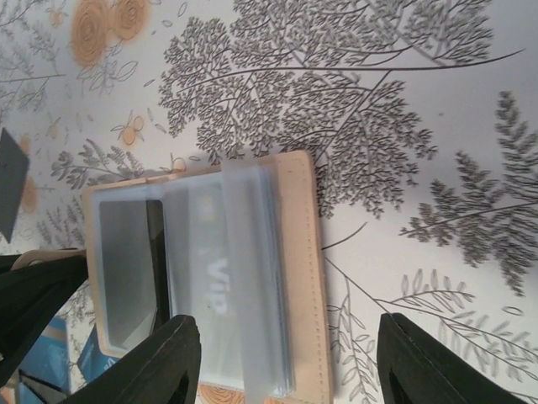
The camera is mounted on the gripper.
(1) Is the black card positioned to the left or right of the gripper in this frame? Tell me briefly.
Solution: left
(2) Estimate depth: the black card. Use mm. Tell me briefly.
Solution: Roughly 297 millimeters.
